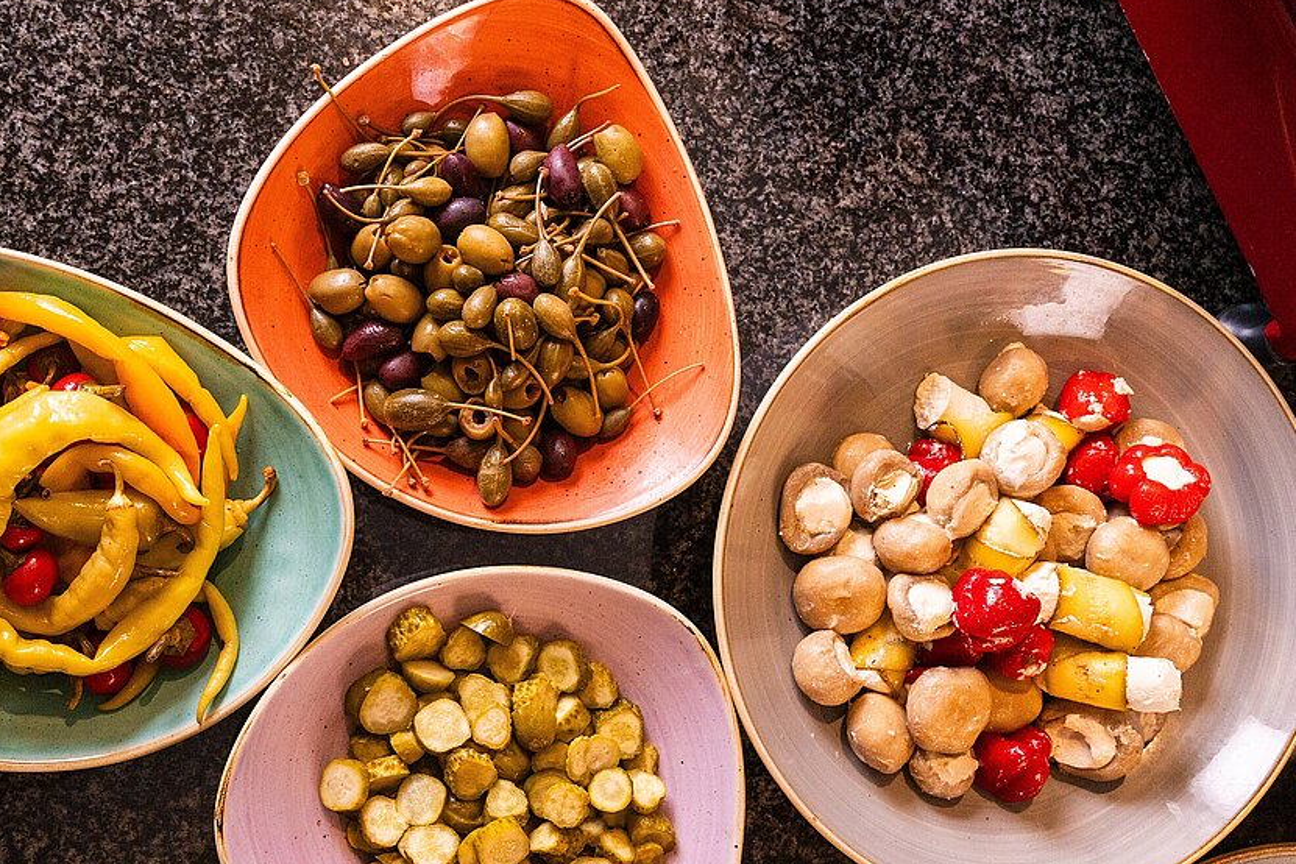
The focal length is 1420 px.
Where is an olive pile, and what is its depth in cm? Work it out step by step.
Location: (492, 284)
Edges: (479, 97), (501, 502)
Apparent span = sqrt((501 - 479)**2 + (502 - 97)**2) = 406 px
Real span ~ 17.2 cm
Depth = focal length * real span / apparent span = 1420 * 17.2 / 406 = 60.2 cm
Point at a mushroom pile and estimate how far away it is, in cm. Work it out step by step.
Location: (1003, 582)
Edges: (853, 750), (1150, 420)
Apparent span = sqrt((1150 - 853)**2 + (750 - 420)**2) = 444 px
Real span ~ 19.5 cm
Depth = focal length * real span / apparent span = 1420 * 19.5 / 444 = 62.4 cm
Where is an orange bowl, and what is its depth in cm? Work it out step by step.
Location: (666, 183)
Edges: (371, 61), (666, 496)
Apparent span = sqrt((666 - 371)**2 + (496 - 61)**2) = 526 px
Real span ~ 22.4 cm
Depth = focal length * real span / apparent span = 1420 * 22.4 / 526 = 60.5 cm
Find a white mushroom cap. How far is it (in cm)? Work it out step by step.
Location: (813, 509)
Edges: (807, 554), (819, 465)
Apparent span = sqrt((819 - 807)**2 + (554 - 465)**2) = 90 px
Real span ~ 3.9 cm
Depth = focal length * real span / apparent span = 1420 * 3.9 / 90 = 61.5 cm
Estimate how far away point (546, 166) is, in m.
0.600
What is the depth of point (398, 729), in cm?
62.7
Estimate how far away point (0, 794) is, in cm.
64.9
